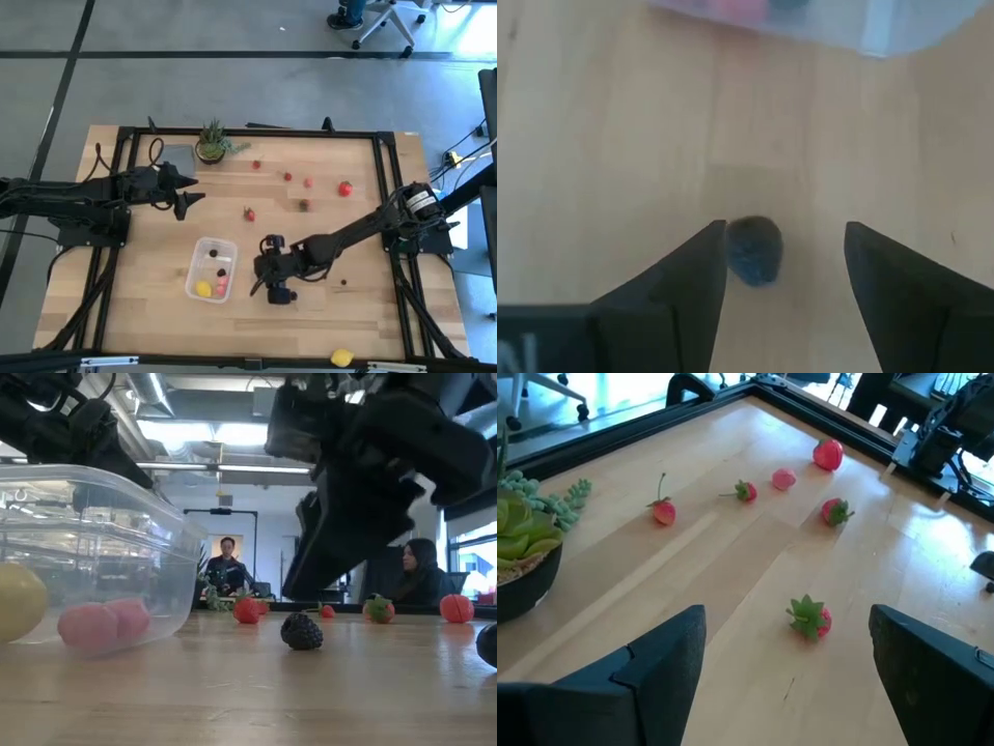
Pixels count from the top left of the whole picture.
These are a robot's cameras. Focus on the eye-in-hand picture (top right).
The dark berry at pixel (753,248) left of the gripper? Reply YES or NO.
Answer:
YES
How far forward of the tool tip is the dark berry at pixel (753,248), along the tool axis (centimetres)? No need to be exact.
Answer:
2 centimetres ahead.
